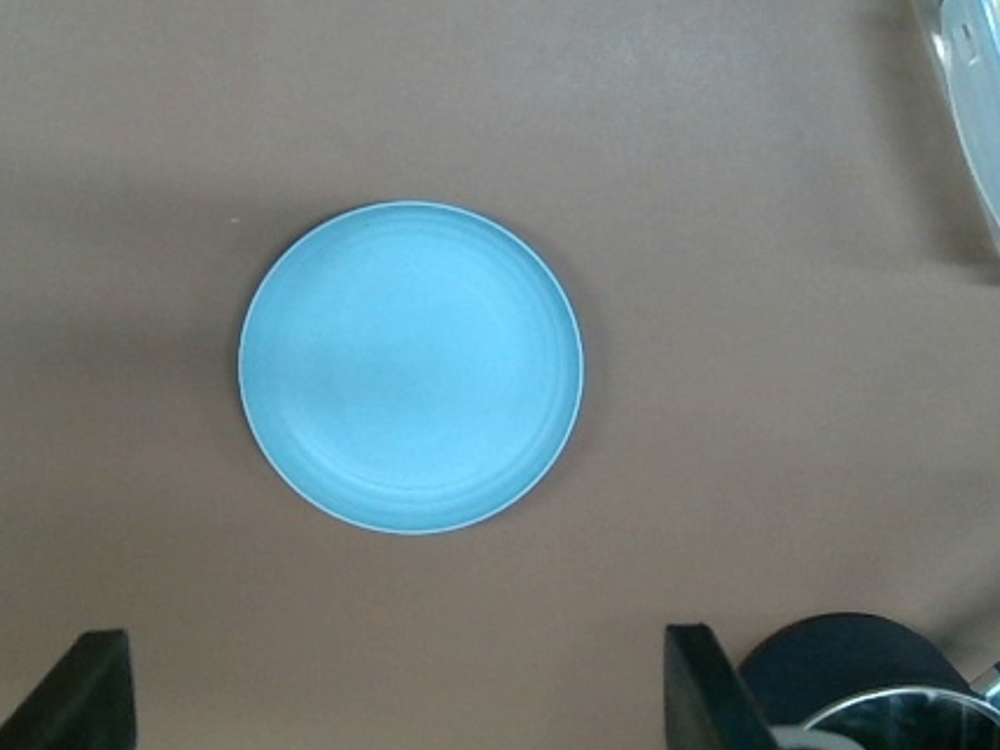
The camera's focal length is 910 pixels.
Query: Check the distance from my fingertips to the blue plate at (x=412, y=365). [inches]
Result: Approx. 14.9 inches
